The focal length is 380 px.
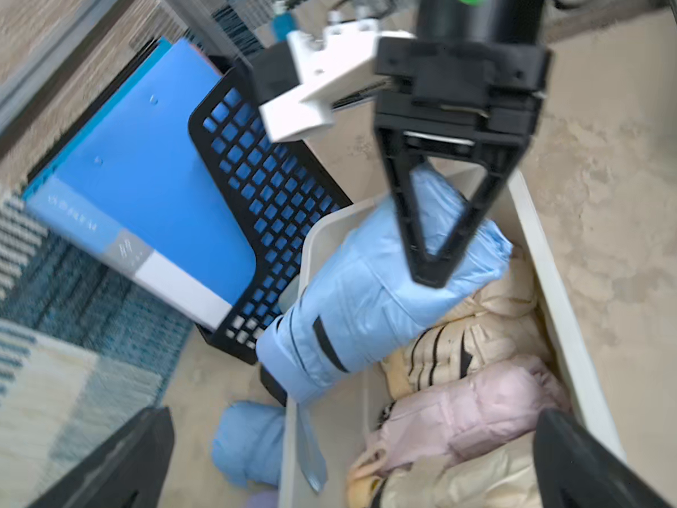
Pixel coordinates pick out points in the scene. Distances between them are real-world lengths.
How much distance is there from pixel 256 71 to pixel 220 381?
47.8 cm

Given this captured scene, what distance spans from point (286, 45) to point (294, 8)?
55.6 centimetres

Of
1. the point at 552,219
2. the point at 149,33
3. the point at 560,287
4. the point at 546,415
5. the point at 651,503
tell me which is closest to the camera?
the point at 651,503

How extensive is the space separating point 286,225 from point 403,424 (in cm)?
26.7

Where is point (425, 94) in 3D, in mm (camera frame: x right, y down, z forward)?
(35, -60, 146)

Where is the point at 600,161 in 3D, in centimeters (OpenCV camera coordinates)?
(29.8, -9.9, 41.0)

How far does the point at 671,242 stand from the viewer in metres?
0.341

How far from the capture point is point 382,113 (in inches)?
6.41

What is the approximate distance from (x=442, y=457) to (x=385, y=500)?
0.051 m

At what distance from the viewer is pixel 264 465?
1.403 ft

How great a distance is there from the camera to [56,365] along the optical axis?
0.560m

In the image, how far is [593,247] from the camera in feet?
1.234

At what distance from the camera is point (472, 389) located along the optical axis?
1.041ft

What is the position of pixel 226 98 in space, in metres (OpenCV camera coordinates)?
(-0.118, -0.155, 0.394)

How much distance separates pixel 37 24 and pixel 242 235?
40.2cm

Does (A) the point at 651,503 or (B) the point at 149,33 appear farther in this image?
(B) the point at 149,33

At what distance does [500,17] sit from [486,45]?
0.56 inches

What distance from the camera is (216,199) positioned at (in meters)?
0.476

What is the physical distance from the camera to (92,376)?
1.949ft

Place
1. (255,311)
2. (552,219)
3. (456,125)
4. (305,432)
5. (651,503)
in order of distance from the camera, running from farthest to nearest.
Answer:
(255,311) > (552,219) > (305,432) > (456,125) > (651,503)

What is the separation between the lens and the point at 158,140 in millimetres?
432

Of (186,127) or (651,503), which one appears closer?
(651,503)

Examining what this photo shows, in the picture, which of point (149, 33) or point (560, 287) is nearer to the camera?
point (560, 287)
